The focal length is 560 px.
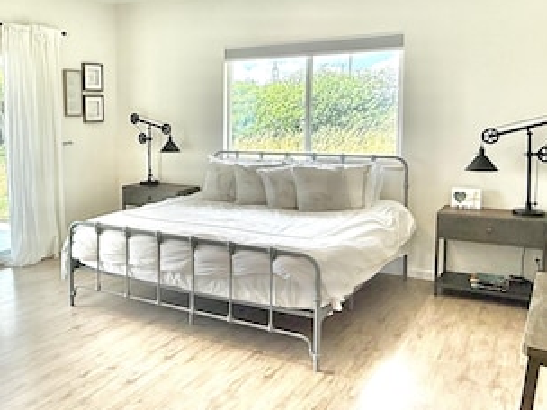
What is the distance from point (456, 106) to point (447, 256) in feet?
4.02

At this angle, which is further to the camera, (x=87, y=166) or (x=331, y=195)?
(x=87, y=166)

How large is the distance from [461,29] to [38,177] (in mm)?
3910

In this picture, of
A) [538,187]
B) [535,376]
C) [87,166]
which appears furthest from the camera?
[87,166]

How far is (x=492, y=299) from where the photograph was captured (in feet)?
14.8

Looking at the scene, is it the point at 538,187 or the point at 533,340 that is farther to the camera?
the point at 538,187

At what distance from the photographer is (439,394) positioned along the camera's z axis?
3.01 m

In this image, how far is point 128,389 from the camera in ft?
9.45

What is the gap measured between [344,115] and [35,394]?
347cm

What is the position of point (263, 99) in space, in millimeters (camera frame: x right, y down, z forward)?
(-118, -1037, 5419)

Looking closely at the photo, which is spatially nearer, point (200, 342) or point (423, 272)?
point (200, 342)

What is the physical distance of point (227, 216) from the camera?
13.9ft

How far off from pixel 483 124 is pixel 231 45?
7.86ft

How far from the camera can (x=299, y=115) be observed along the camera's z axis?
5295 millimetres

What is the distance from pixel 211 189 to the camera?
5010 millimetres

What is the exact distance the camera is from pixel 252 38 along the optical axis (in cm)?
532

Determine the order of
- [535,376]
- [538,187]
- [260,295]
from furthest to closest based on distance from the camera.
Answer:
[538,187]
[260,295]
[535,376]

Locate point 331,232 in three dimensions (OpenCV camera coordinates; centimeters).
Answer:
(36, 17, 379)

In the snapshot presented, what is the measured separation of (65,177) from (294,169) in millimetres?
2433

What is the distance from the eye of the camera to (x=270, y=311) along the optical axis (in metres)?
3.30

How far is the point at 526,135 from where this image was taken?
4.50m

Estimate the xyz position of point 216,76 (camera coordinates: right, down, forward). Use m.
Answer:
(-0.59, -1.31, 5.56)

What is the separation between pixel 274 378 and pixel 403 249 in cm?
203
